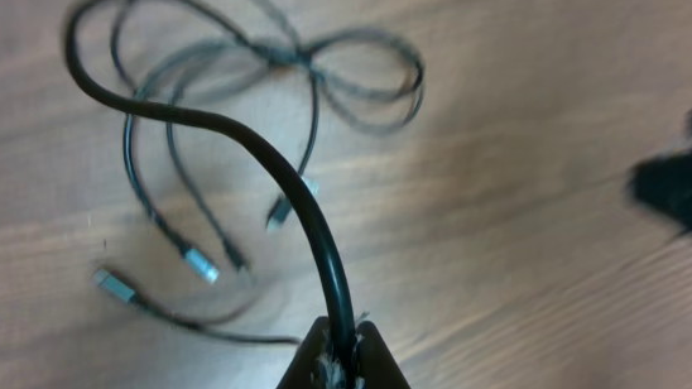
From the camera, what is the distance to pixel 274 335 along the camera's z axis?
1.051ft

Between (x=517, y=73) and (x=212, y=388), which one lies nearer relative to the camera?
(x=212, y=388)

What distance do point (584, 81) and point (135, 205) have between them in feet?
1.336

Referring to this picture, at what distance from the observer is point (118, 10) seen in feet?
0.909

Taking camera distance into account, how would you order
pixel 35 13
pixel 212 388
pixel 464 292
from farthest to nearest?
pixel 464 292 > pixel 212 388 > pixel 35 13

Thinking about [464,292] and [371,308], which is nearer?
[371,308]

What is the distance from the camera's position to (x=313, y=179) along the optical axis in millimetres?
322

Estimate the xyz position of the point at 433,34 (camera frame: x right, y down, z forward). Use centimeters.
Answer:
(7.4, -13.4, 34.3)

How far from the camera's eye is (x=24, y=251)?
27.0cm

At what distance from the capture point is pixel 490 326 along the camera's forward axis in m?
0.376

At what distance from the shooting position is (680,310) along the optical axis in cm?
44.5

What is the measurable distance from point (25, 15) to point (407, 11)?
26.8 centimetres

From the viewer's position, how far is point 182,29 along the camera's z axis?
0.289 meters

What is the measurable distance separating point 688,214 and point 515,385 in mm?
318

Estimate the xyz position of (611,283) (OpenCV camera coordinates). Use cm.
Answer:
(27.3, 9.1, 41.4)

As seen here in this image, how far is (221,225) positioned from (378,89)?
0.533ft

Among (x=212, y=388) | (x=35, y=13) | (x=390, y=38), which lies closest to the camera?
(x=35, y=13)

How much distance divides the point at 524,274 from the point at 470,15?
0.240 metres

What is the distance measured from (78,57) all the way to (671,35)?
1.775ft

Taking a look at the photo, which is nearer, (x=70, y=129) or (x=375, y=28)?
(x=70, y=129)

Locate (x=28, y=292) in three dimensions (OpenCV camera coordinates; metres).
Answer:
(-0.211, 0.065, 0.272)

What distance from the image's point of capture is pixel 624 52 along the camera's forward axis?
15.80 inches

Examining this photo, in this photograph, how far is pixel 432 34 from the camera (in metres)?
0.342
